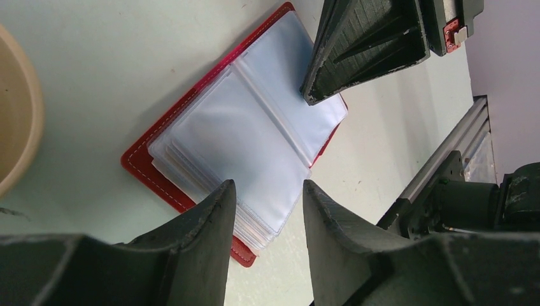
(1) Sideways, where's the small red folding card holder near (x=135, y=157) compared to the fingertips?
Solution: 0.067 m to the left
